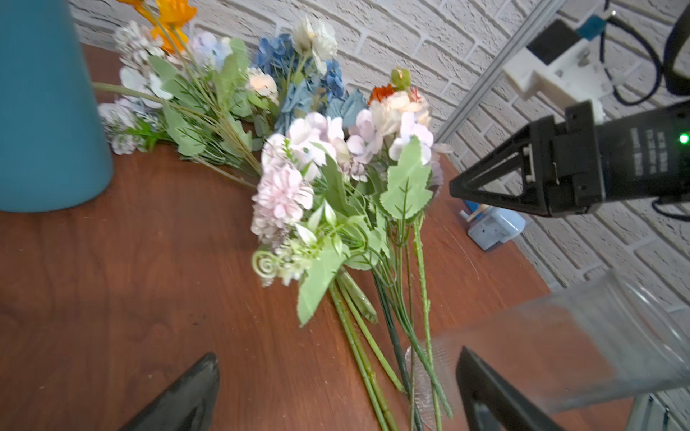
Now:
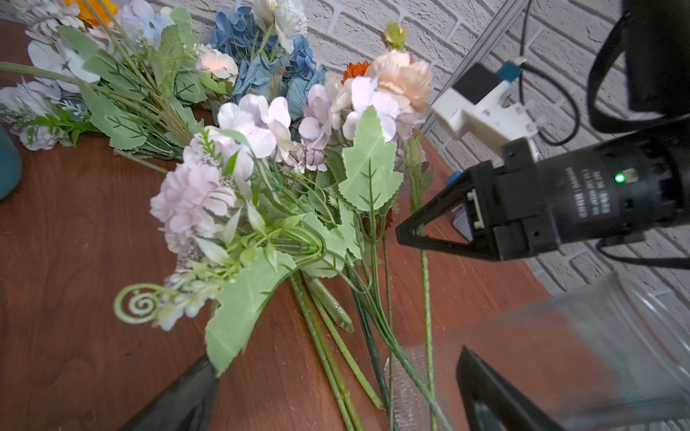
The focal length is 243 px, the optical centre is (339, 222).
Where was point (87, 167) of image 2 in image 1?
[157, 169]
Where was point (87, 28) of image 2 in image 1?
[166, 56]
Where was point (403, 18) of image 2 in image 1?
[423, 41]
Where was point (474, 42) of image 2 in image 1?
[491, 62]
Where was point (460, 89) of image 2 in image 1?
moved
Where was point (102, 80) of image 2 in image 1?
[174, 98]
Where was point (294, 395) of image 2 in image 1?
[327, 371]
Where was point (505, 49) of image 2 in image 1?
hidden
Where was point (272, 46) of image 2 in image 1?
[306, 67]
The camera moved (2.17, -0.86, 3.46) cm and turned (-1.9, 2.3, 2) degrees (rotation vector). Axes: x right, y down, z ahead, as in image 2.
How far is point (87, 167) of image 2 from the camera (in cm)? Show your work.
Match in image 1: (157, 169)
Lens distortion: small
Without the rotation = (157, 169) rotated by (1.9, -2.3, -2) degrees = (138, 165)
Parallax in x = 138 - 87 = 51 px
Pixels from centre = 138 - 339 = -201 px
Depth = (focal length × move right - pixels from centre × move ahead) / parallax = (243 × 2.17 - (-201) × 3.46) / 51 = (527.31 - (-695.46)) / 51 = 1222.77 / 51 = 24.0 cm
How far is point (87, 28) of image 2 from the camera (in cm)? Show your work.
Match in image 1: (166, 56)
Lens distortion: small, but non-square pixels can throw off triangulation
Estimated depth ≈ 22.5 cm
